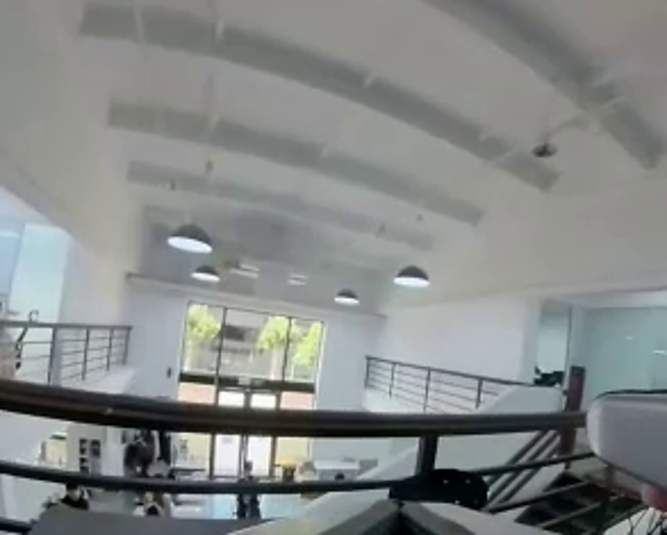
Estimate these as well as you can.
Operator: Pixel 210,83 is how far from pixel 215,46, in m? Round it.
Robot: roughly 0.5m
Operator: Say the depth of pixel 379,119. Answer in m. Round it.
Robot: roughly 3.7m
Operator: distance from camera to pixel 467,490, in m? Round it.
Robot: roughly 0.8m
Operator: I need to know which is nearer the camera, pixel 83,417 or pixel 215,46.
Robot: pixel 83,417
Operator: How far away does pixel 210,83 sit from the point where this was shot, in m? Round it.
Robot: roughly 3.4m
